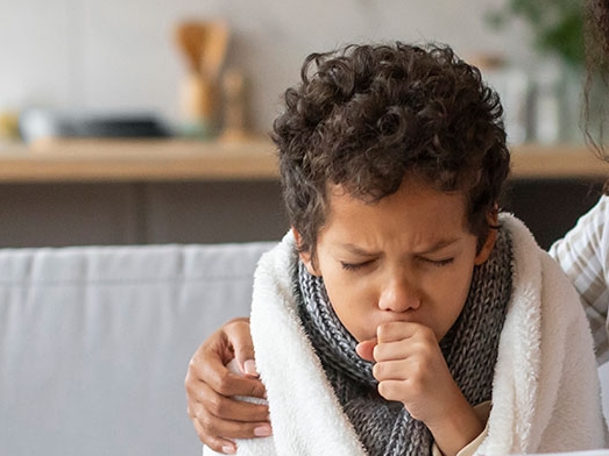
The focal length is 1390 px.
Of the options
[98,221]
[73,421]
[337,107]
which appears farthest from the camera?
[98,221]

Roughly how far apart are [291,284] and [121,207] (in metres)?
2.38

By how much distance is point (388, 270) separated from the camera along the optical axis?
1.22m

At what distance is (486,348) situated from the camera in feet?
4.40

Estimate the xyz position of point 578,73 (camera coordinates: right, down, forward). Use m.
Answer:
(0.79, -0.45, 3.98)

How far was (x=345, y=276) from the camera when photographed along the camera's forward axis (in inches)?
49.3

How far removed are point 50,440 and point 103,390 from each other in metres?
0.09

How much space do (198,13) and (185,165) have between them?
0.99m

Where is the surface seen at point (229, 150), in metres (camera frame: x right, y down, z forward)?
(-0.18, -0.19, 3.53)

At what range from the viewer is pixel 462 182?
4.00 ft

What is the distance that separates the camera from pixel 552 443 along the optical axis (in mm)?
1330

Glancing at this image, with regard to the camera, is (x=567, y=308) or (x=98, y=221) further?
(x=98, y=221)

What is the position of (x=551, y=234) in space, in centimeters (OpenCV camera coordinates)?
(64, 2, 361)

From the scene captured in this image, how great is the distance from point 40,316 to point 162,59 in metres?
2.62

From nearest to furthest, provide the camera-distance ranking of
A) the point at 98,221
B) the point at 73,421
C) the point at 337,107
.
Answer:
the point at 337,107
the point at 73,421
the point at 98,221

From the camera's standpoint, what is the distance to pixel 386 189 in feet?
3.88

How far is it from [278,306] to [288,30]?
3043 millimetres

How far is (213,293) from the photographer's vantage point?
1.83 metres

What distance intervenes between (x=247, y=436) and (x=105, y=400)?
1.47 ft

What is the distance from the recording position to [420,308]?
1.24 metres

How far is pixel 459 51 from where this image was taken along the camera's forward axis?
4.28 m

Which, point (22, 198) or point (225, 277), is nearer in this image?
point (225, 277)

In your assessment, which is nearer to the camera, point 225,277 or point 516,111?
point 225,277
